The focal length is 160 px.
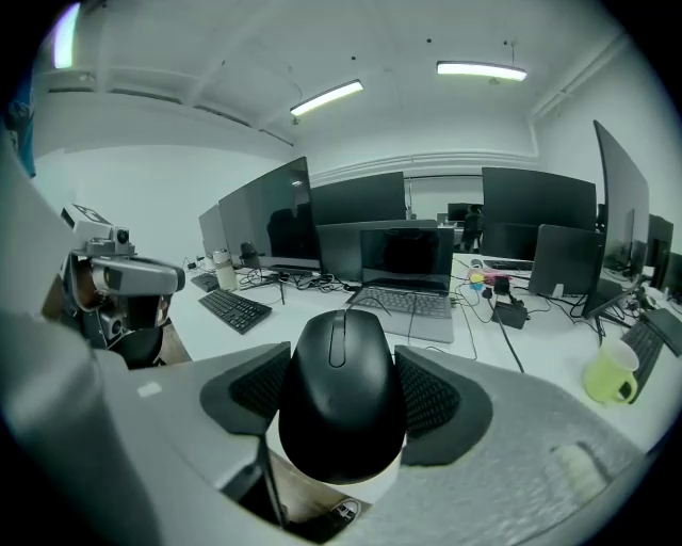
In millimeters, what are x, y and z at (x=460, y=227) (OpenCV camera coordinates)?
(1967, -649, 2281)

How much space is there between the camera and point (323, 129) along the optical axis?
2981 millimetres

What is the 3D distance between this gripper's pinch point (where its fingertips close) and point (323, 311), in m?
0.393

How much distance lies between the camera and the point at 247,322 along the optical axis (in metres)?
0.416

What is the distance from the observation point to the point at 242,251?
2.317ft

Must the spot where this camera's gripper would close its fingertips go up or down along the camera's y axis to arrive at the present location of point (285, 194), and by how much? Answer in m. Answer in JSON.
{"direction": "up", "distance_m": 0.279}

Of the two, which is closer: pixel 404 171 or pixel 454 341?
pixel 454 341

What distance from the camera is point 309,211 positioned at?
0.447 m

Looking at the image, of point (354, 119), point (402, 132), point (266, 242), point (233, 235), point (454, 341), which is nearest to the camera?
point (454, 341)

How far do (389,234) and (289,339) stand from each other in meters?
0.442

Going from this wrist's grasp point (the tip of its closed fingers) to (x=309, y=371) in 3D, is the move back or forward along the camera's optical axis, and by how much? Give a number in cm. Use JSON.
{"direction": "back", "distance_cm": 3.4}

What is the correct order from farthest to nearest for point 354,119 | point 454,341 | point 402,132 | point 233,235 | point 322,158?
point 322,158, point 354,119, point 402,132, point 233,235, point 454,341

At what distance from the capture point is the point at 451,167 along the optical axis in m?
2.397

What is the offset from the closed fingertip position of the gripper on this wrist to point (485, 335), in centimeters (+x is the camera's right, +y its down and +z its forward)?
(34.5, 10.9, 18.3)

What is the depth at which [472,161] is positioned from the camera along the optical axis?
2076 millimetres

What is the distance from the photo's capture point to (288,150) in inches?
132.75

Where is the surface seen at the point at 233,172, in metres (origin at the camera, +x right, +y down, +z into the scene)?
(-1.911, -1.675, 2.299)

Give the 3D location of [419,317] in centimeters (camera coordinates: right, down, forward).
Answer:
(20.3, 13.3, 39.1)

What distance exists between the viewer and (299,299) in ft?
1.918

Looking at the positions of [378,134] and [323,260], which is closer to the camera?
[323,260]

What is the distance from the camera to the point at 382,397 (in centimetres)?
6.2

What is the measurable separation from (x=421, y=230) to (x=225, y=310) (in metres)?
0.713

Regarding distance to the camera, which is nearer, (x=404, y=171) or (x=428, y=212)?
(x=404, y=171)

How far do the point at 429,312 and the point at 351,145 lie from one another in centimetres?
361.0

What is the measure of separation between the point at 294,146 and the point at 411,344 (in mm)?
4709

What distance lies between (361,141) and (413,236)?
3314mm

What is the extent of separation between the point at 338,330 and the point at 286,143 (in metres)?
4.633
